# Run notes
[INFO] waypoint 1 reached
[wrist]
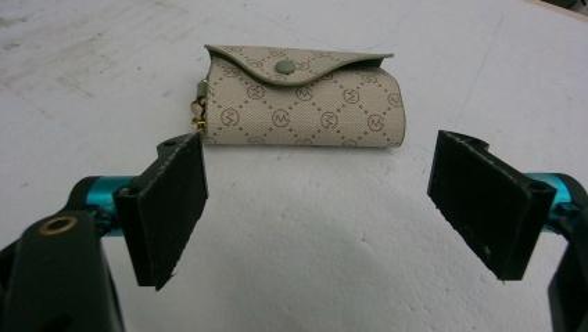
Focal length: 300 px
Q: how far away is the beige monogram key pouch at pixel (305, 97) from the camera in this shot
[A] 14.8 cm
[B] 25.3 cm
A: A
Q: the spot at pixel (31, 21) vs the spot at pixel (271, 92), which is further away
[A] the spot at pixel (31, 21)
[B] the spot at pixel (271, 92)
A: A
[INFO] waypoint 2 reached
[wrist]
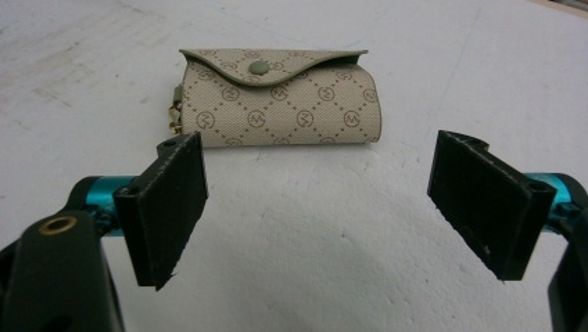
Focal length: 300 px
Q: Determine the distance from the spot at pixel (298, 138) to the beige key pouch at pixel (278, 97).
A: 2.3 cm
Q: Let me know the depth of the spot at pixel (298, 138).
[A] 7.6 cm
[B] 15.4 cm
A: B
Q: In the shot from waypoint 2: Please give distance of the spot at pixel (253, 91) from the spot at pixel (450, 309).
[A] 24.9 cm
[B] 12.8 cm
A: B
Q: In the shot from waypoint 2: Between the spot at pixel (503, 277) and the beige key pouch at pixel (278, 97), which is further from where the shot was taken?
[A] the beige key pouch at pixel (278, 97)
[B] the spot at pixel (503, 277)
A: A
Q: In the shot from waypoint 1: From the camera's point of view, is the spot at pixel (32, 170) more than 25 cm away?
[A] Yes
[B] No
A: B
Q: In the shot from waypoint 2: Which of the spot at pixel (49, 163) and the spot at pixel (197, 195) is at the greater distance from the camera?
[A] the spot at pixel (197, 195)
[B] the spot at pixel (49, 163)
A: B
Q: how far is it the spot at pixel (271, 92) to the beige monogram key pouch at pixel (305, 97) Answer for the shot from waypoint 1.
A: 1.7 cm
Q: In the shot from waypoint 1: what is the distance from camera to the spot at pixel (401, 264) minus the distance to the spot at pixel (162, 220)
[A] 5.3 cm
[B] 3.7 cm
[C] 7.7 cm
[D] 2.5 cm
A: A
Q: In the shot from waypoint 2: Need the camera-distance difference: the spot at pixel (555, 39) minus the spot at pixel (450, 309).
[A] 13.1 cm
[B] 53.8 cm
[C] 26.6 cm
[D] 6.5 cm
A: A
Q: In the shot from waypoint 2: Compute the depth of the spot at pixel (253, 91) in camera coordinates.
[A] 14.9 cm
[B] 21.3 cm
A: A
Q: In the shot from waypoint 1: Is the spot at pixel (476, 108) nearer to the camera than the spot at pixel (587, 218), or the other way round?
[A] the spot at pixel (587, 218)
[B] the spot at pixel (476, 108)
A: A
